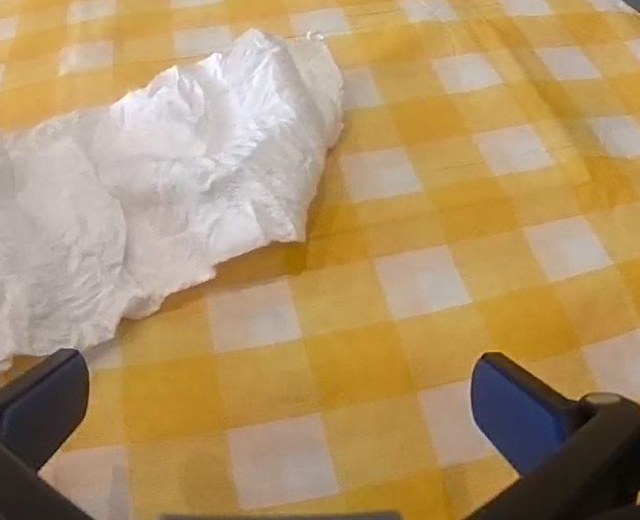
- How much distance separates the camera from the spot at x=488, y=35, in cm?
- 30.3 centimeters.
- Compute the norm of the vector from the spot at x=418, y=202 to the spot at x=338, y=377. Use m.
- 0.078 meters.
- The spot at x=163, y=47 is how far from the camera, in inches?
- 11.7 inches.
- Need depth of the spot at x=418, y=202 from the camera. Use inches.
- 9.4 inches.
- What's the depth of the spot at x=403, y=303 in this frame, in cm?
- 21.2 centimeters.
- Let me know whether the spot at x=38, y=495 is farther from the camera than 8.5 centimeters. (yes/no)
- No.
